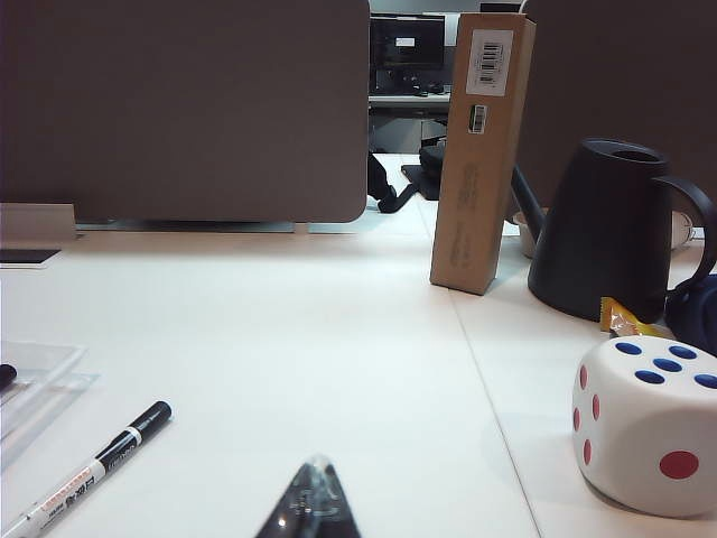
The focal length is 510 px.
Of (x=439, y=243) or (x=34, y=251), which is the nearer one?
(x=439, y=243)

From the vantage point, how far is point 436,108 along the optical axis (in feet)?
11.698

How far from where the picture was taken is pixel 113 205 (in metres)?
0.756

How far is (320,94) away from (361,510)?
545 millimetres

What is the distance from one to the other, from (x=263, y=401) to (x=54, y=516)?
0.497 feet

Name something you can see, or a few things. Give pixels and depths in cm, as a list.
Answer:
- brown cardboard box (482, 151): 54.2 cm
- large die (650, 420): 28.7 cm
- black kettle (611, 230): 51.3 cm

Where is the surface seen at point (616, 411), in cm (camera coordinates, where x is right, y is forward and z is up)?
(14.6, 29.8, -8.4)

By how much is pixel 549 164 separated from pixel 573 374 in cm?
37.1

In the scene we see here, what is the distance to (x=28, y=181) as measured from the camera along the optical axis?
739 mm

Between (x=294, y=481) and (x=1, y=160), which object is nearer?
(x=294, y=481)

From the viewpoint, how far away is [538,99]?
0.690 metres

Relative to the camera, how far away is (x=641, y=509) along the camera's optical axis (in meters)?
0.306

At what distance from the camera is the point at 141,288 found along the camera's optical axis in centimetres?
59.3

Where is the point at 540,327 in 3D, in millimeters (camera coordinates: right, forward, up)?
(180, 524, -62)

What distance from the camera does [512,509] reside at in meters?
0.309

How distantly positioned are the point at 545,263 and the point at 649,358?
0.268m

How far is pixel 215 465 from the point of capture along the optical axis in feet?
1.108

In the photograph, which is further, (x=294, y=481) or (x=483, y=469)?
(x=483, y=469)
